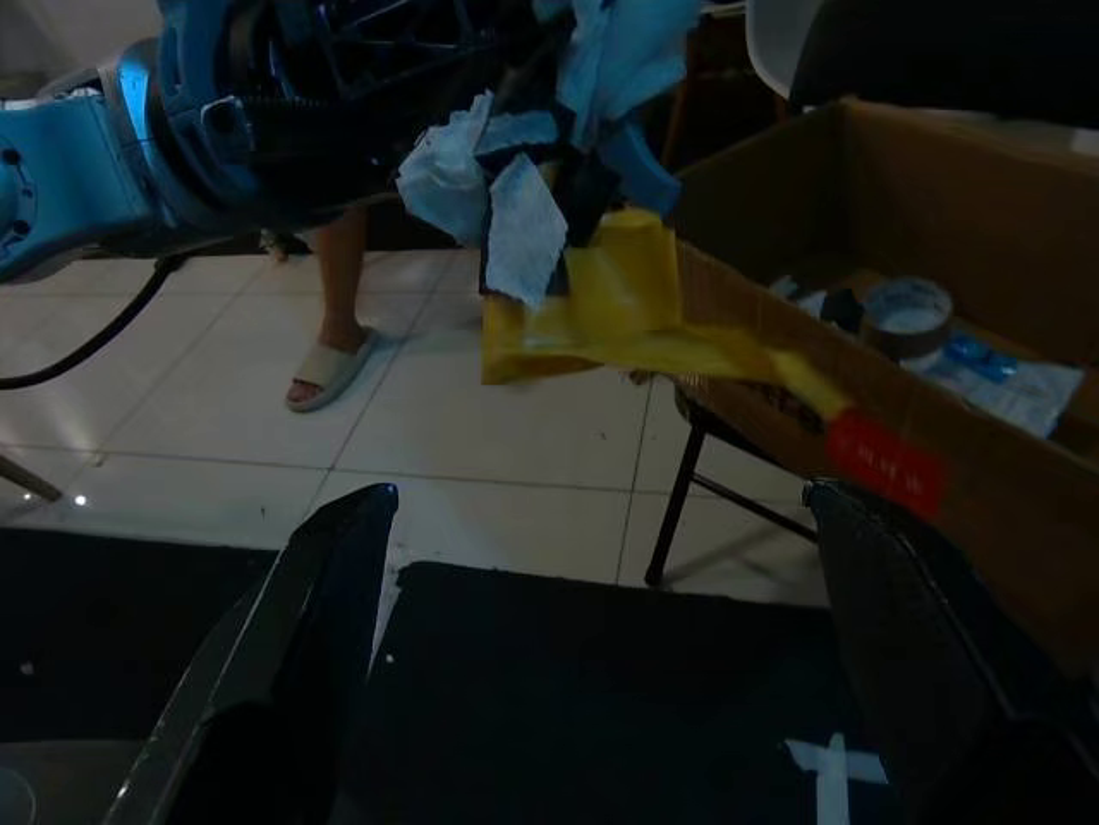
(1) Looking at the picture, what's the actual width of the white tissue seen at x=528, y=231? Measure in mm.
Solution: 15mm
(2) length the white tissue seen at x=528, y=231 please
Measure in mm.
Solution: 26mm
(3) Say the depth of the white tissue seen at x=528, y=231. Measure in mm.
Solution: 136mm
